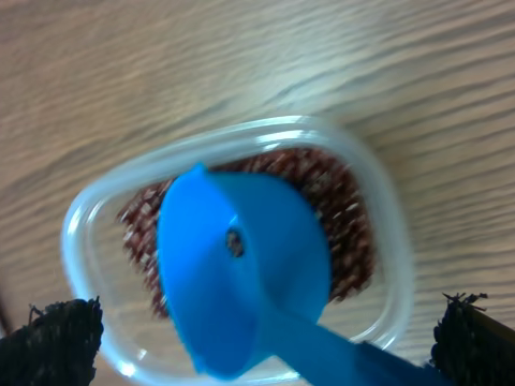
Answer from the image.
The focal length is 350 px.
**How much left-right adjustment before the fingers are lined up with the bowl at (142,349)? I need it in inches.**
I'd say 4.0 inches left.

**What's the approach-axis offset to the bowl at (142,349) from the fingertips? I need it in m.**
0.118 metres forward.

